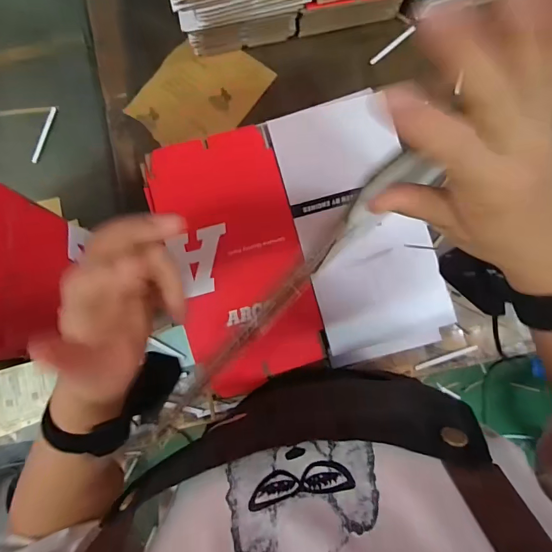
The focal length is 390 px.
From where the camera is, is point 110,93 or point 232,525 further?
point 110,93

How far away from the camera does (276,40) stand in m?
0.645

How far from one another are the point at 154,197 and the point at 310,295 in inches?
9.79

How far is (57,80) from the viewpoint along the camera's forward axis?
64.7 centimetres

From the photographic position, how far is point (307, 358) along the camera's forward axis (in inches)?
20.37

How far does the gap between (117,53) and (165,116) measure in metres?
0.142

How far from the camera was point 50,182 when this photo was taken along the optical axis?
2.075 ft

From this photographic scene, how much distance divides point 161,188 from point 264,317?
39.9 cm

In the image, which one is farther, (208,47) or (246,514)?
(208,47)

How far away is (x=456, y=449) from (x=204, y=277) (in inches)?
14.48

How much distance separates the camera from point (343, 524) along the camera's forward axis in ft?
0.696

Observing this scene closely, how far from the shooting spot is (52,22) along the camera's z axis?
659 mm

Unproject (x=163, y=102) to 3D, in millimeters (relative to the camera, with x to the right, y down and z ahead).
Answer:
(-183, -284, 642)

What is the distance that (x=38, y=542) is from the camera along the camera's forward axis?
0.301 metres

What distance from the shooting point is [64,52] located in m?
0.655

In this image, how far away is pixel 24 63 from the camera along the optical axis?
25.49 inches

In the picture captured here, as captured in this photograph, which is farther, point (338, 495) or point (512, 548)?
point (338, 495)

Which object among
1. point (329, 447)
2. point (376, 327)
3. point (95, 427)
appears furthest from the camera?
point (376, 327)

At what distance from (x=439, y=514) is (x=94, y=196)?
62.5cm

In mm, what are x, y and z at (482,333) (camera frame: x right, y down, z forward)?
(307, 85, 585)

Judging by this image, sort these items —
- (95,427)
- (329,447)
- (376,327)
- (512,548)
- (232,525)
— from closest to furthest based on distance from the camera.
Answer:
1. (512,548)
2. (232,525)
3. (329,447)
4. (95,427)
5. (376,327)

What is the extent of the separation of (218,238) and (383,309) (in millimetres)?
241

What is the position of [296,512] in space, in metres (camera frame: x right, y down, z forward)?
(0.011, 0.133, 0.220)
